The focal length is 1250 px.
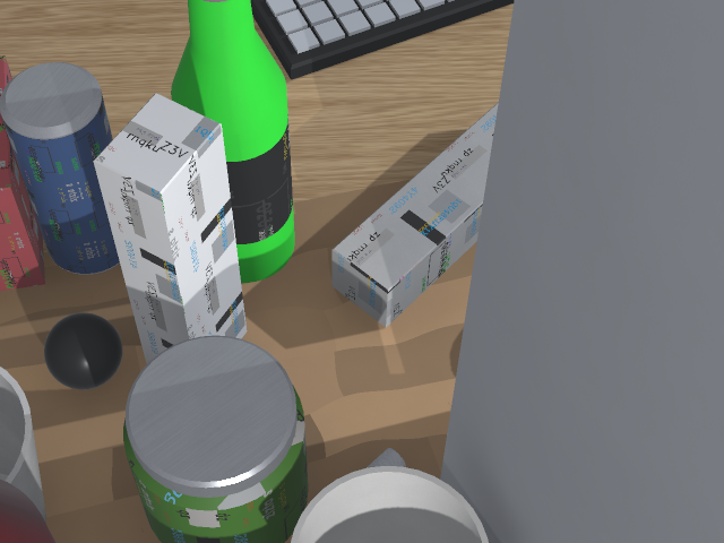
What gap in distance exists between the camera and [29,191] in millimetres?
694

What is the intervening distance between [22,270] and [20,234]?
0.116 feet

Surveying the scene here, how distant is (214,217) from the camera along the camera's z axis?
616 millimetres

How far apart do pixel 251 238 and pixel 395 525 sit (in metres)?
0.19

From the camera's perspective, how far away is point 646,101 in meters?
0.33

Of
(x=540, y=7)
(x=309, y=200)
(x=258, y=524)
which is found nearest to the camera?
(x=540, y=7)

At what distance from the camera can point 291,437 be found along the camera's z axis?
0.59 m

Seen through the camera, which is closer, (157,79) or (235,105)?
(235,105)

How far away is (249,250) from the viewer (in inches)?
28.45

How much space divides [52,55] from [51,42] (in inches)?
0.51

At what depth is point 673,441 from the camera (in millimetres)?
385

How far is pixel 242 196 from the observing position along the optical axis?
679 millimetres

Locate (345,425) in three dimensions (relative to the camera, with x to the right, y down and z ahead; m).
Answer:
(-0.009, 0.086, 0.698)

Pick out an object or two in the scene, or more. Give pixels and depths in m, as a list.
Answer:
- jar (217,444): 0.580 m
- can (61,161): 0.658 m
- ball (83,351): 0.677 m
- box (173,225): 0.579 m

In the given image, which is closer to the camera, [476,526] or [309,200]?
[476,526]

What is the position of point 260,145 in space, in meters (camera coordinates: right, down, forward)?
(-0.053, -0.066, 0.651)

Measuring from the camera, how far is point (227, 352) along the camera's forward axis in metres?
0.61

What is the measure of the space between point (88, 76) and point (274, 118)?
104 millimetres
